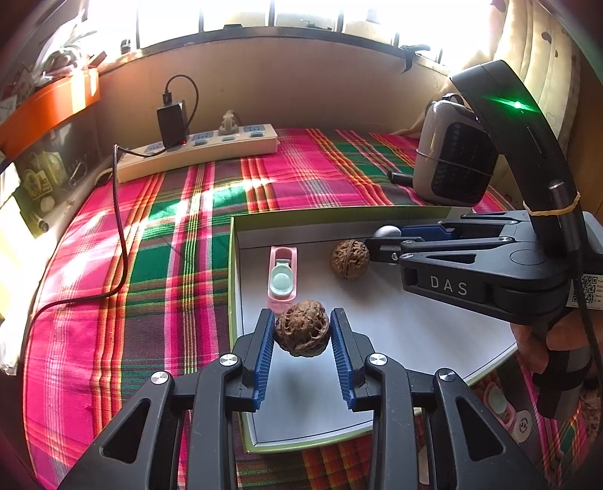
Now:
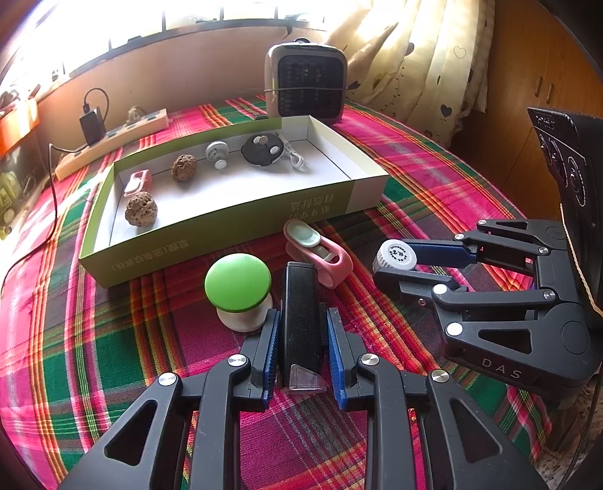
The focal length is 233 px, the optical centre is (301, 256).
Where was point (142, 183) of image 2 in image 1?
[295, 277]
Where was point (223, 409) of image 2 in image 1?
on the gripper
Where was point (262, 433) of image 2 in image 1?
out of view
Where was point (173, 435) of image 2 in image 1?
on the gripper
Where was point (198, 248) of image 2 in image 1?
hidden
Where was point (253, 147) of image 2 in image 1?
hidden
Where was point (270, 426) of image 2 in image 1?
out of view
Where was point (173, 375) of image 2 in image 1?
on the gripper
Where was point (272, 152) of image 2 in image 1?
hidden
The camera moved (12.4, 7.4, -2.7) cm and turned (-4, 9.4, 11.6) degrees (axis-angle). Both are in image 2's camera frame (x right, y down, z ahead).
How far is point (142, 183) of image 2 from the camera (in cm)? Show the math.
Match in image 1: (295, 277)
Lens distortion: too large to triangulate
Estimated depth: about 17.5 cm
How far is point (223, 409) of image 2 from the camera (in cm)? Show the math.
Match in image 1: it moves with the camera, so can't triangulate
Estimated depth: about 5.4 cm
